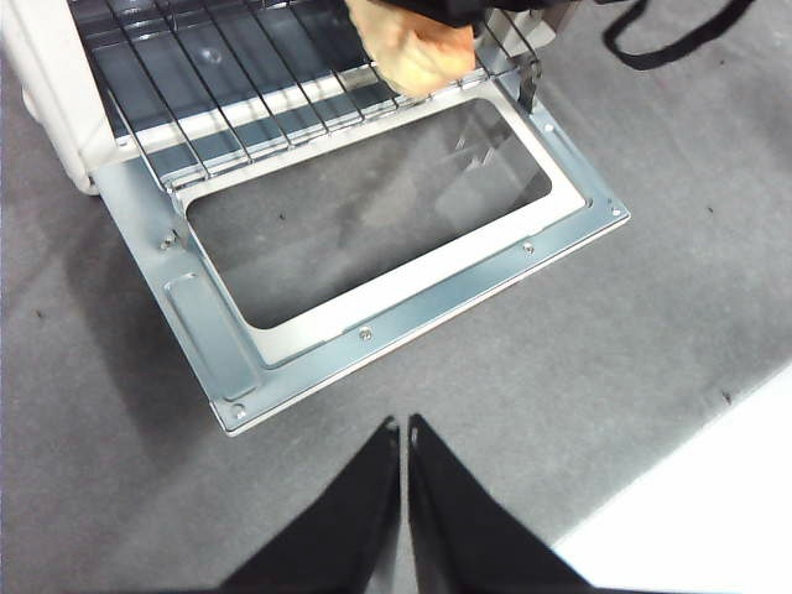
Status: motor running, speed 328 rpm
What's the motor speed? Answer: 328 rpm
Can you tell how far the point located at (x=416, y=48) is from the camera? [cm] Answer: About 29.2 centimetres.
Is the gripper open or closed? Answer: The gripper at the bottom edge looks closed, with its tips nearly together.
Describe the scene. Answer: A small oven with a light-coloured body sits on a dark grey surface with its glass door folded down. A dark gripper or arm part is at the top, next to a pale orange-yellow object over the wire rack. A white area shows at the lower right, and dark finger tips poke in at the bottom edge.
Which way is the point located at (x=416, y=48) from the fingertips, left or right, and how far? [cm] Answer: Close to 0.6 centimetres to the right.
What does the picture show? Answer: It shows an open toaster oven with a wire rack on a grey surface, with a pale orange-yellow object at the rack and dark gripper parts in view.
